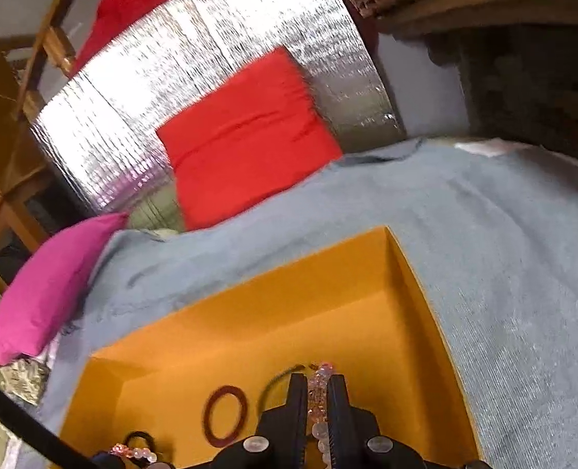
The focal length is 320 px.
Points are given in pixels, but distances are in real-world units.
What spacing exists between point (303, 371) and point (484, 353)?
0.433 feet

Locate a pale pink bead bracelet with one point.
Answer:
(318, 400)

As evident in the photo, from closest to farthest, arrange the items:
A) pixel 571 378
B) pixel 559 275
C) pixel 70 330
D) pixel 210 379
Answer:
pixel 571 378 → pixel 559 275 → pixel 210 379 → pixel 70 330

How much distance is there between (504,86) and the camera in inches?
24.04

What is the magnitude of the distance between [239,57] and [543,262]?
2.655 feet

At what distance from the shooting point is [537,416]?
0.368 feet

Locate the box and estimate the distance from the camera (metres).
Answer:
[255, 328], 0.274 metres

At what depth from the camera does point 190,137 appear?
0.768 meters

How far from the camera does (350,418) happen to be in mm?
82

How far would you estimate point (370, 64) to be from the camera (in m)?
0.724

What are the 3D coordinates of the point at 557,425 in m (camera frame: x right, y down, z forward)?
(0.146, 0.094, 0.100)

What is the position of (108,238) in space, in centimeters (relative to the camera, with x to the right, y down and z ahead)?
(-40.0, -1.0, 62.6)

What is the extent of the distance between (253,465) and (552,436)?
161 millimetres

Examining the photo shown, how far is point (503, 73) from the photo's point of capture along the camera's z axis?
1.978 ft

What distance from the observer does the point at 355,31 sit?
67.9 cm

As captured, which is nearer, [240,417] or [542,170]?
[240,417]

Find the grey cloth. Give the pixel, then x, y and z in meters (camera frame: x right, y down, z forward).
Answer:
(539,297), at (0.175, 0.035, 0.168)

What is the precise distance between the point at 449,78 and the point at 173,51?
74.9 centimetres

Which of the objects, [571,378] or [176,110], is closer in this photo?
[571,378]

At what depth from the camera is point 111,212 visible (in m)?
0.949
